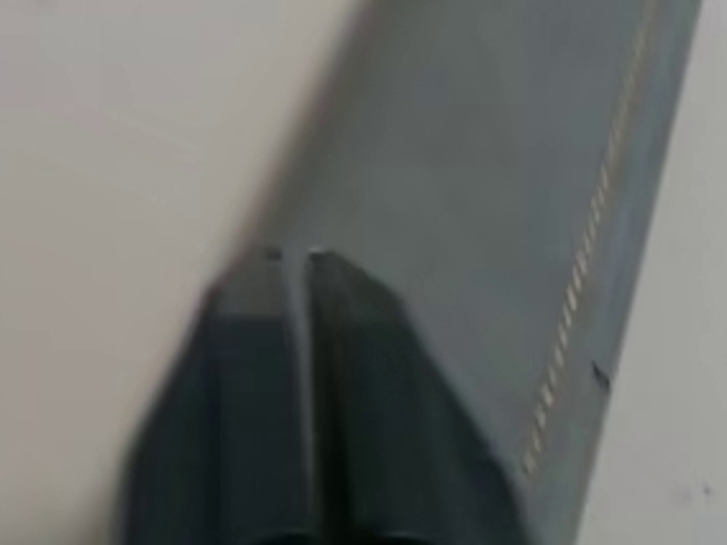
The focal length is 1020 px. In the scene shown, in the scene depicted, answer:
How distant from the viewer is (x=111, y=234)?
19.3 centimetres

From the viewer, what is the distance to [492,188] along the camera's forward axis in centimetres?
16.2

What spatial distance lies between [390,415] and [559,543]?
0.187ft

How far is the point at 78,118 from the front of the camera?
0.21 metres

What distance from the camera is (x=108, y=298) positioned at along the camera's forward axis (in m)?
0.18

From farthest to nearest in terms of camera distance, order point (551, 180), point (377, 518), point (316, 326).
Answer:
1. point (551, 180)
2. point (316, 326)
3. point (377, 518)

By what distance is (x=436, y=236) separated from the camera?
0.15m

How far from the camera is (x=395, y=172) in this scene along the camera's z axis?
156 millimetres

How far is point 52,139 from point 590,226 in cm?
11.0

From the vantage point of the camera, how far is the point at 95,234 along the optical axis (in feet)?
0.63

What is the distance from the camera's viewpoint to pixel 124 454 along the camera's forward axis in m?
0.17

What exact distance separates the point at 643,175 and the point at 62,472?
0.362 feet

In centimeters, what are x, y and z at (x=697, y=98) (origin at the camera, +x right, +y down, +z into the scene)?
(6.8, -3.7, 22.2)

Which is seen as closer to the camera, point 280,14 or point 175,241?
point 175,241

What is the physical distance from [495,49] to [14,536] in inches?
4.66

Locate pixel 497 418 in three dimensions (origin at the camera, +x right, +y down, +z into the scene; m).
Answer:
(0.017, 0.019, 0.138)

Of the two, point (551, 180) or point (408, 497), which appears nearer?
point (408, 497)

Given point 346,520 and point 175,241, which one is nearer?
point 346,520

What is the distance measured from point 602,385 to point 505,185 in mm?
34

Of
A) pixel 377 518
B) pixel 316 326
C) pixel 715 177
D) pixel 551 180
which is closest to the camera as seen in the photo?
pixel 377 518

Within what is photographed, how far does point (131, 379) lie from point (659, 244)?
0.334 feet

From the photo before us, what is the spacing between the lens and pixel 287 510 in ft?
0.27

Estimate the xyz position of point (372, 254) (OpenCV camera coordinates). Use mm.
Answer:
(1, -3, 146)
